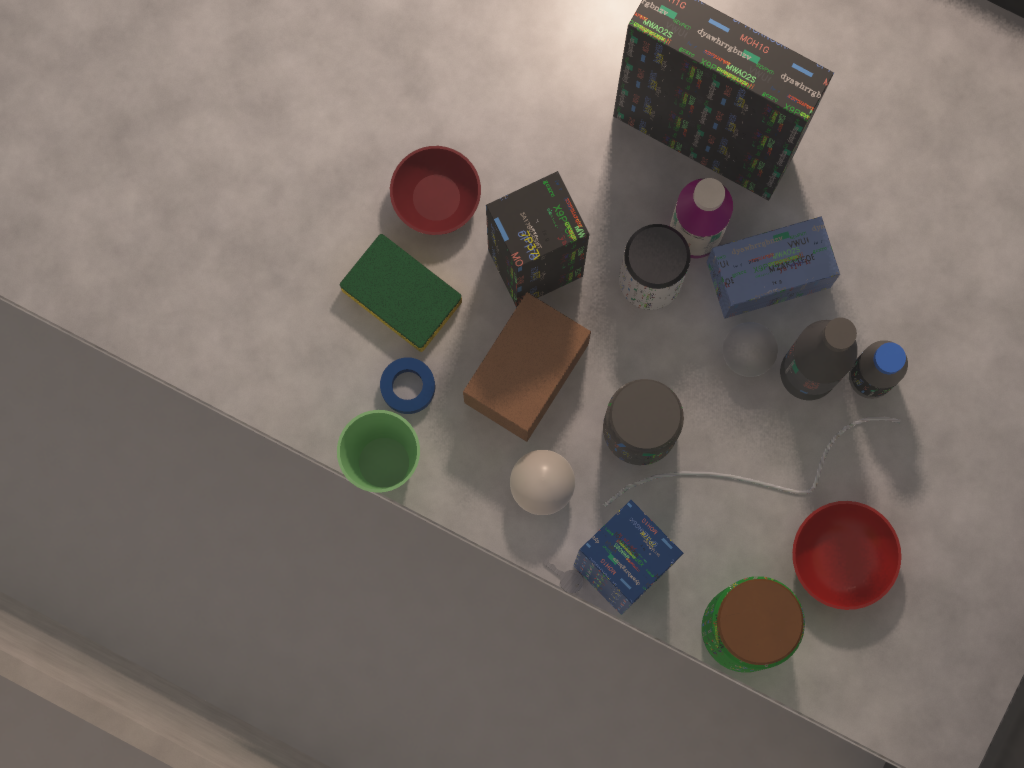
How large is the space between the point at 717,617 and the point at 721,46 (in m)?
0.542

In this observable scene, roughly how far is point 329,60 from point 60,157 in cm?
30.2

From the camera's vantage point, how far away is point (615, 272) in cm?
235.3

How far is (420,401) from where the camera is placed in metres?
2.313

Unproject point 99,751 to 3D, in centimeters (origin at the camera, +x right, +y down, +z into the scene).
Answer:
(-53.7, 47.9, 292.1)

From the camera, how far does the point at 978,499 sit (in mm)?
2316

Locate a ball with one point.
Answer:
(542, 482)

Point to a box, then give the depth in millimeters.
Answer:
(773, 267), 2280 millimeters

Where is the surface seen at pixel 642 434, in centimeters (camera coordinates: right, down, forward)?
(12.9, 5.0, 222.1)

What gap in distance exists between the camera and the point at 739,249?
2.282 metres

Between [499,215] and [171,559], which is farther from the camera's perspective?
[171,559]

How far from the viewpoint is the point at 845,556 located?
230.3 centimetres

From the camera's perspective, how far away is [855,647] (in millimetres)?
2293

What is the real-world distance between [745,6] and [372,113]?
0.415 meters

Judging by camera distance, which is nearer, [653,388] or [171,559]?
[653,388]

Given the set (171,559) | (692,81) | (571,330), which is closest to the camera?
(692,81)

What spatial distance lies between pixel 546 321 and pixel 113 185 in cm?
49.0

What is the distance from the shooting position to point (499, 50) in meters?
2.390

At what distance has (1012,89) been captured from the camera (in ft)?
7.818
